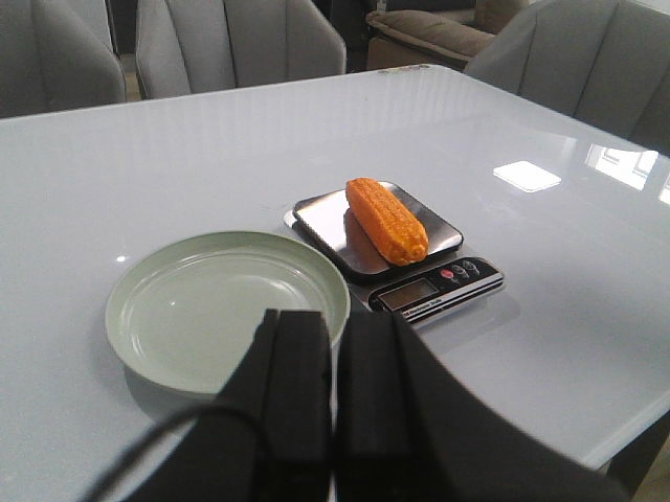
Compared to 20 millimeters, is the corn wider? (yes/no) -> yes
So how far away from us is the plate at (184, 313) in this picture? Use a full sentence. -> Measured from the camera, the plate at (184, 313) is 446 millimeters away.
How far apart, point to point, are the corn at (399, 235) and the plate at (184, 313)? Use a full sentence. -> Taking depth into account, the corn at (399, 235) and the plate at (184, 313) are 198 millimeters apart.
